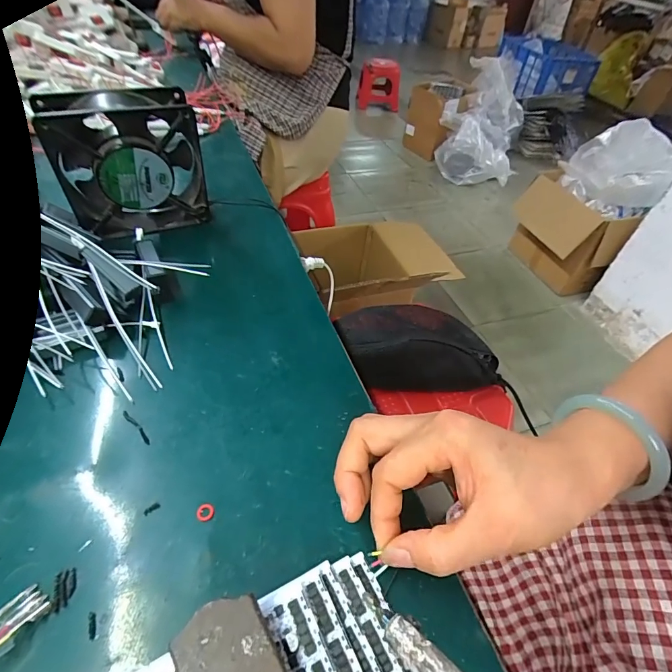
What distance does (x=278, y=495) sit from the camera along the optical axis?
239 mm

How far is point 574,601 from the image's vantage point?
273mm

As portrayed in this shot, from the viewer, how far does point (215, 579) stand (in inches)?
8.07

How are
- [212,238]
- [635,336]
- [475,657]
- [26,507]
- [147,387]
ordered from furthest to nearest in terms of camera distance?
[635,336] → [212,238] → [147,387] → [26,507] → [475,657]

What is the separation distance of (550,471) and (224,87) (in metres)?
0.993

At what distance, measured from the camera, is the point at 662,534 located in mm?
253

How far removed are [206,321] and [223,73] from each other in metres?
0.782

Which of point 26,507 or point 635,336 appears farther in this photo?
point 635,336

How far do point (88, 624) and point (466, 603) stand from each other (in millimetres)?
191

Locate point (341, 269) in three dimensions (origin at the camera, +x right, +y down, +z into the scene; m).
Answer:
(0.015, -0.200, 1.170)

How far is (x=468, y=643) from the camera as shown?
0.197 m

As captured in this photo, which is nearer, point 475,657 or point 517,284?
point 475,657

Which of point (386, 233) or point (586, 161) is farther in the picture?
point (586, 161)

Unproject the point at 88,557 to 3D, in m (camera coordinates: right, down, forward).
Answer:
(-0.132, 0.119, 0.209)

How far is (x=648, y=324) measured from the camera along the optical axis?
4.451 ft

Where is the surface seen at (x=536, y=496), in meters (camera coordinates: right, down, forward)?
(0.096, 0.077, 0.187)

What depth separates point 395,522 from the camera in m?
0.208

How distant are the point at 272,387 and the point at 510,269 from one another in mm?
1675

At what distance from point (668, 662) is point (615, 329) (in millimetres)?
1523

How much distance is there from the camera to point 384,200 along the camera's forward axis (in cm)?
197.4

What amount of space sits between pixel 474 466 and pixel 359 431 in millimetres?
64

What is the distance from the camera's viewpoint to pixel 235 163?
51.0 cm

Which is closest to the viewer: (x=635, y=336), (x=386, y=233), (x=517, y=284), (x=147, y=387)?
(x=147, y=387)
